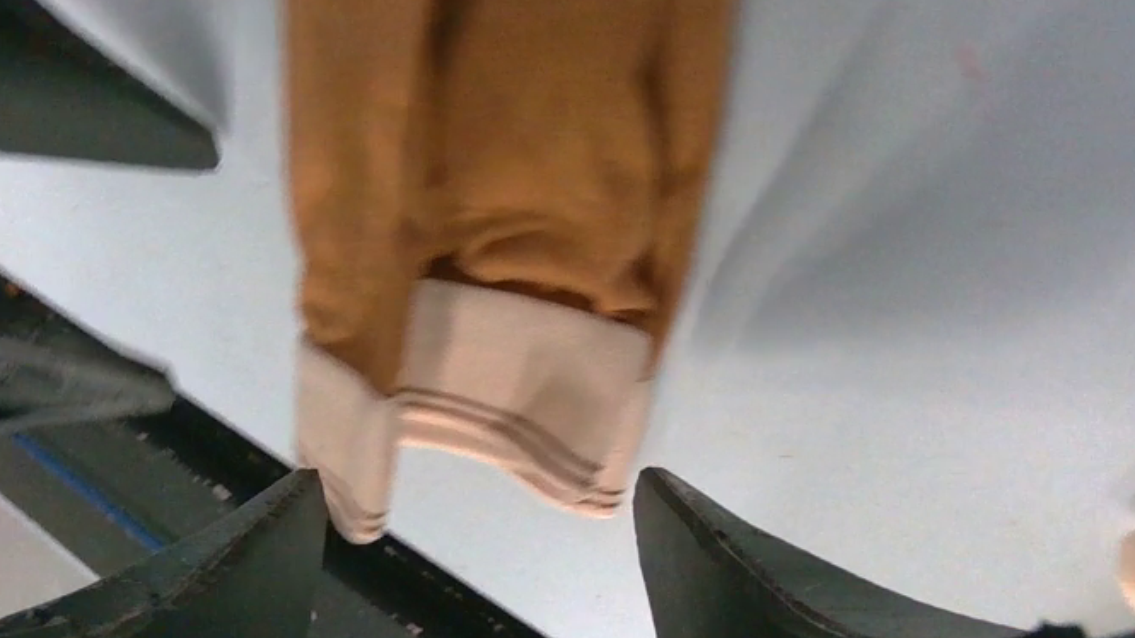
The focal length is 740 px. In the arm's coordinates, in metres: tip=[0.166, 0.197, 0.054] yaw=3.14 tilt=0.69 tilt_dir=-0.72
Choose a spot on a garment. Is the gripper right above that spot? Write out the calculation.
Garment: pixel (504, 104)
Where the gripper would land: (520, 446)
Error right in the image: about 0.001 m
Error up in the image: about 0.071 m
Image right, in the arm's axes = (cos(yaw), sin(yaw)) = (cos(3.14), sin(3.14)) = (-1.000, 0.002)
Image up, in the arm's axes = (-sin(yaw), cos(yaw)) = (-0.002, -1.000)
Move = error right * image right + error up * image up = 0.001 * (-1.000, 0.002) + 0.071 * (-0.002, -1.000) = (-0.001, -0.071) m
Goal = tip + move = (0.166, 0.197) + (-0.001, -0.071) = (0.165, 0.126) m
Distance to move = sqrt((-0.001)^2 + (-0.071)^2) = 0.071 m
Lined up (within 0.02 m)? 0.071 >= 0.02, so no
